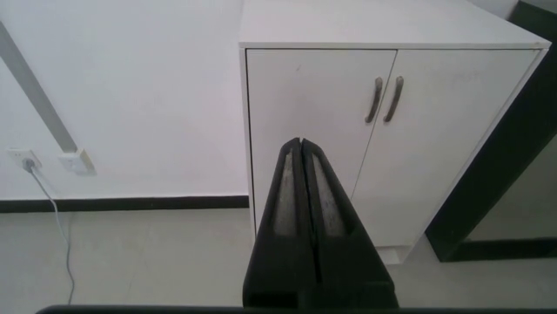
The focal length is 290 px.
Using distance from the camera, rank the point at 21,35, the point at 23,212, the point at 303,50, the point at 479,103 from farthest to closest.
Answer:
the point at 23,212
the point at 21,35
the point at 479,103
the point at 303,50

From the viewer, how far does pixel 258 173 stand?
62.3 cm

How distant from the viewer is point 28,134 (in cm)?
88.1

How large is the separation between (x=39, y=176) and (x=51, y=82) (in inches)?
16.85

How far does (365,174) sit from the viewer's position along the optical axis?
2.193 feet

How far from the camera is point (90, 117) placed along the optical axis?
84.2 cm

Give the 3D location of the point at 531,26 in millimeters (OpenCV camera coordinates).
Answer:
(583, -306, 657)

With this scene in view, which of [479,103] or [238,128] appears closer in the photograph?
[479,103]

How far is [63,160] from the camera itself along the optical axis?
924mm

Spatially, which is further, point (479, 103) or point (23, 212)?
point (23, 212)

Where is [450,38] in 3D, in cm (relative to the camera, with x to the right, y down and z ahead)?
(28.6, -20.0, 47.2)

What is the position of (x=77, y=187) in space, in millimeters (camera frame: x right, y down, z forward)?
(-734, 99, 1045)

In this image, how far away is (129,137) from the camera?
2.954 ft

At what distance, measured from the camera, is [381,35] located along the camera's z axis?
0.467 metres

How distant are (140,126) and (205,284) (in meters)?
0.551

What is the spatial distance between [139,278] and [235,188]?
17.37 inches

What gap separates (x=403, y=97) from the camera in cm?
52.6

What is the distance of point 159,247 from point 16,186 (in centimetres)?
56.5

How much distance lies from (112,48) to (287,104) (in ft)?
1.659

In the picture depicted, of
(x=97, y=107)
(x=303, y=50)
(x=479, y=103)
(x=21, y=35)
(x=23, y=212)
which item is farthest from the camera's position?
(x=23, y=212)

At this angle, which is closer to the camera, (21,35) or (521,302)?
(21,35)

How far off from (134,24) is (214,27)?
0.188 metres

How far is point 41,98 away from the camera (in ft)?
2.578
